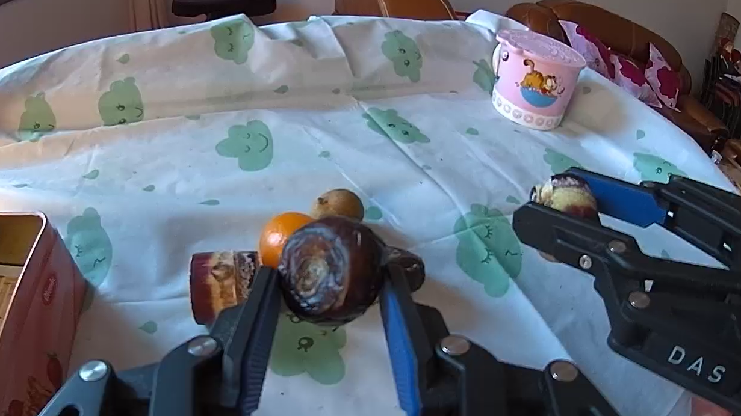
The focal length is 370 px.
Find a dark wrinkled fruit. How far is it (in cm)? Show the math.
Position in the image: (331, 264)
Opposite edges: (326, 323), (336, 216)
Span in the image = √((336 − 326)² + (323 − 216)²) = 107 px
True span ≈ 3.4 cm
Distance from the camera = focal length × true span / span in the image = 370 × 3.4 / 107 = 11.8 cm
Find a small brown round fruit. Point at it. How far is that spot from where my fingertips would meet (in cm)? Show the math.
Where the fingertips would meet: pixel (328, 279), depth ≈ 13.1 cm
Small brown round fruit: pixel (337, 202), depth ≈ 19.9 cm
Ahead = object depth − fingertip depth = 19.9 − 13.1 = 6.8 cm
Right of the fingertips ≈ 0.5 cm
Down from the fingertips ≈ -2.5 cm
Straight-line distance = √(ahead² + right² + down²) = √(6.8² + 0.5² + (-2.5)²) = 7.3 cm
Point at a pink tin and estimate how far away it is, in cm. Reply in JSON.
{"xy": [538, 69], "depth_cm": 30.2}
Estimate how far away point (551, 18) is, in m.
1.898
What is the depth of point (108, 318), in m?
0.148
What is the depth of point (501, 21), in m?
0.449
